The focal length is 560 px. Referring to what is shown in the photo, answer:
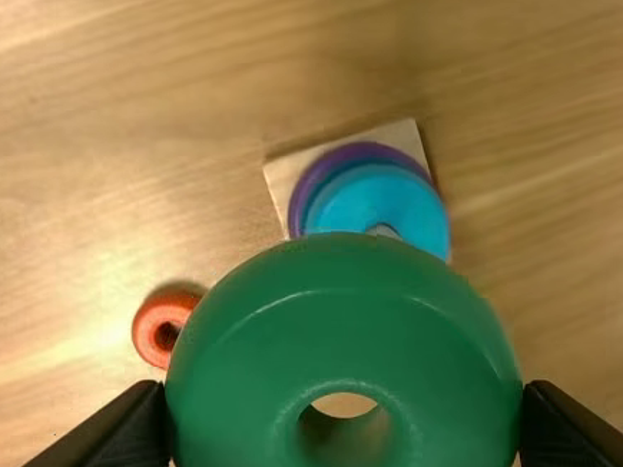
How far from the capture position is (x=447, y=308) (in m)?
0.079

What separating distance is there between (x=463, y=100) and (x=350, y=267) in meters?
0.254

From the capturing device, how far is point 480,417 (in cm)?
8.1

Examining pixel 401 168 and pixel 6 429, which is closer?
pixel 401 168

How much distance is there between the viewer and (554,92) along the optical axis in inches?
12.29

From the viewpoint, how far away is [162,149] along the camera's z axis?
0.303 meters

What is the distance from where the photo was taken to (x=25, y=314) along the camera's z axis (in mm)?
316

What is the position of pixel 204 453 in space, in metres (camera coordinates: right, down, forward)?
(-0.016, 0.033, 0.084)

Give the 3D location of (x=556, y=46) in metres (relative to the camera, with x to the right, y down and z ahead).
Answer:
(0.138, -0.105, 0.307)

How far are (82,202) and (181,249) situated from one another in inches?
2.27

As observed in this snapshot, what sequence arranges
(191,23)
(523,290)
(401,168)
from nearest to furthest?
(401,168)
(191,23)
(523,290)

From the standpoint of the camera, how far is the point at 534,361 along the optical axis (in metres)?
0.347

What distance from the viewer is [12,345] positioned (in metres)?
0.319

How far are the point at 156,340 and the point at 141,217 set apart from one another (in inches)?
2.65

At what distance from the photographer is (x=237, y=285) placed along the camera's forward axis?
0.278ft

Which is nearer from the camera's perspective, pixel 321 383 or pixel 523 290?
pixel 321 383

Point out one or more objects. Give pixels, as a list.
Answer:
- dark green ring (453, 357)
